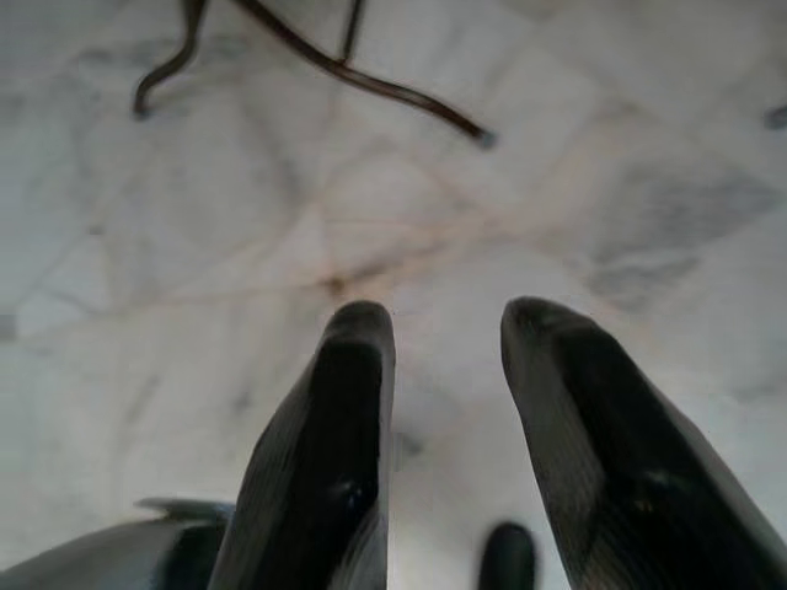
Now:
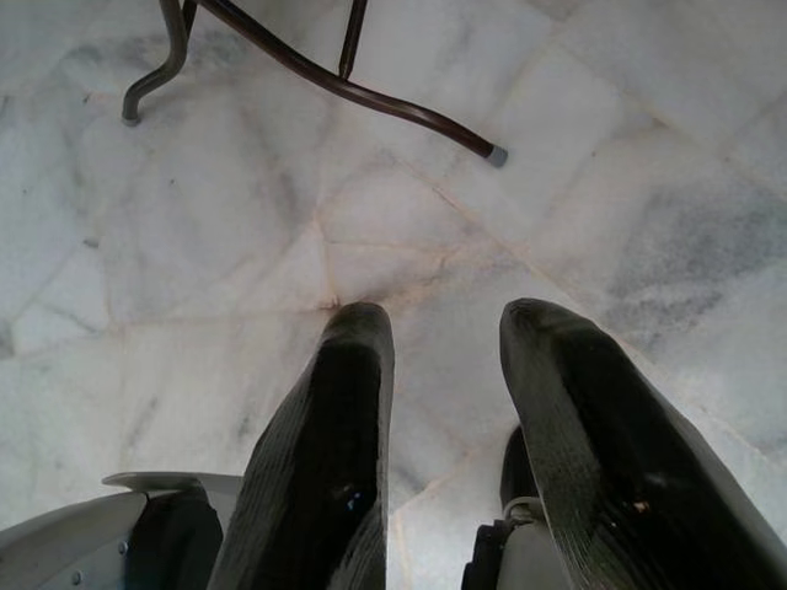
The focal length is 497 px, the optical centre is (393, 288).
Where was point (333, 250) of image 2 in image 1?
[333, 228]
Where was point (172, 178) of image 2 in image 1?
[177, 168]
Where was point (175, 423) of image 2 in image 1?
[175, 398]
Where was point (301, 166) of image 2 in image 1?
[302, 153]
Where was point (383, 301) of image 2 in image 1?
[380, 277]
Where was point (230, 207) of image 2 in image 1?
[233, 192]
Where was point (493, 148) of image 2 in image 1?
[483, 132]
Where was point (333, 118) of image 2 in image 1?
[334, 110]
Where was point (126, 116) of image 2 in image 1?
[134, 109]
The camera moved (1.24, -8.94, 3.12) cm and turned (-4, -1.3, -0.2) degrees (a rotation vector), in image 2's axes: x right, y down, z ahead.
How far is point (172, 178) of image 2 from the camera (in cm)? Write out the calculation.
Match in image 1: (177, 168)
Lens distortion: small
With the camera's turn undone = (177, 168) rotated by (4, 1.3, 0.2) degrees = (187, 131)
Parallax in y = 131 - 178 = -47 px
Pixels from centre = 131 - 288 = -157 px
Depth = (focal length · move down - pixels from centre · move ahead) / parallax = (497 · (-8.94) - (-157) · 3.12) / (-47) = (-4443.18 - (-489.84)) / (-47) = -3953.34 / (-47) = 84.1 cm
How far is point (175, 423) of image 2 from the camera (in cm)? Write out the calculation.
Match in image 1: (175, 398)
Lens distortion: small
With the camera's turn undone = (175, 398) rotated by (4, 1.3, 0.2) degrees = (191, 361)
Parallax in y = 361 - 423 = -62 px
Pixels from centre = 361 - 288 = 73 px
Depth = (focal length · move down - pixels from centre · move ahead) / parallax = (497 · (-8.94) - 73 · 3.12) / (-62) = (-4443.18 - 227.76) / (-62) = -4670.94 / (-62) = 75.3 cm
